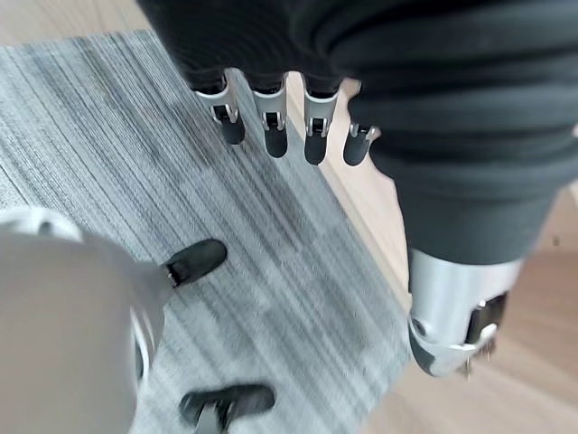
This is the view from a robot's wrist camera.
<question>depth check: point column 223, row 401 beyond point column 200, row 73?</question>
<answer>Yes.</answer>
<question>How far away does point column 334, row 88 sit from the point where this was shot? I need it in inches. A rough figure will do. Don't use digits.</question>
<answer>Five inches.</answer>
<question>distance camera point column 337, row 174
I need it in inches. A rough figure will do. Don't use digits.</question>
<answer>Twenty-four inches.</answer>
